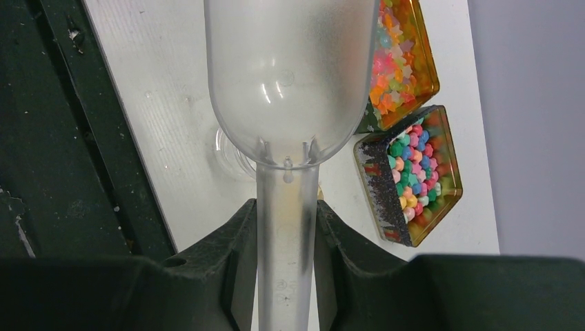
(1) Need depth of point (194,184) from the camera. (Unit: centimeters)
Solution: About 30.1 centimetres
(2) How far off is point (19,15) from whoever took this picture (centimeters)?
Solution: About 22.3 centimetres
(3) Let me know the depth of point (61,49). (Unit: centimeters)
Solution: About 23.9 centimetres
(4) Please compare point (455,242) and point (155,231) and say which is nearer to the camera.
Solution: Point (155,231)
(5) How far away does point (62,123) sit from the point where this was shot (centimeters)?
Solution: About 23.9 centimetres
